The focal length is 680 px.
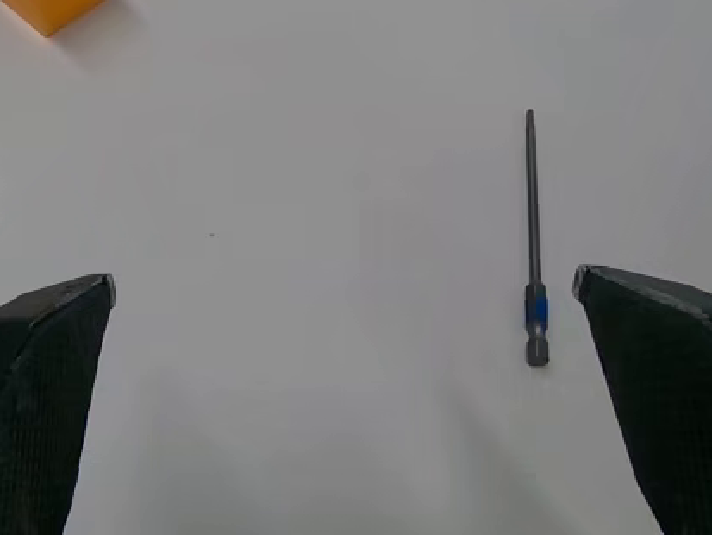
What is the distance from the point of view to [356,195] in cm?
22.4

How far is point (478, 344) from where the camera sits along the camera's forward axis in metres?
0.21

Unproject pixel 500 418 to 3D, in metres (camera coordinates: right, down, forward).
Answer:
(0.041, 0.043, 0.202)

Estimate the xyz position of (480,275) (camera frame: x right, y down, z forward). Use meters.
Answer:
(0.039, 0.002, 0.224)

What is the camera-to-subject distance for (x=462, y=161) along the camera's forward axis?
242 millimetres

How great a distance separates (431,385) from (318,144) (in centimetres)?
8.8

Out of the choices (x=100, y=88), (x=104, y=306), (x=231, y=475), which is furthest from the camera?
(x=100, y=88)

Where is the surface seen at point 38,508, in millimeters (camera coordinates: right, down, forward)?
(-34, 26, 70)

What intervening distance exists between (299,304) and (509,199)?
0.09 meters

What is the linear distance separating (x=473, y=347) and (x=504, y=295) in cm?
2.2

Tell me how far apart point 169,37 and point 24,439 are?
197 millimetres

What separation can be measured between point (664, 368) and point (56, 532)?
0.241 ft

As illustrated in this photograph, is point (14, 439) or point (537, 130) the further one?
point (537, 130)

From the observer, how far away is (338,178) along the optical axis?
0.23 metres

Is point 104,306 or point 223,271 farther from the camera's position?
point 223,271

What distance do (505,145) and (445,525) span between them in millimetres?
133

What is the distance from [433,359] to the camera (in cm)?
20.6

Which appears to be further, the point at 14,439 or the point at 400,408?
the point at 400,408

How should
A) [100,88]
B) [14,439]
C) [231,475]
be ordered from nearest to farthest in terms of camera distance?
[14,439] → [231,475] → [100,88]

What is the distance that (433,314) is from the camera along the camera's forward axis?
0.699ft

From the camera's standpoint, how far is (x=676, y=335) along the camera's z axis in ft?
0.27

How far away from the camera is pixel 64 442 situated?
0.258 ft

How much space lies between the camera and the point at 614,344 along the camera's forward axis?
9.8cm
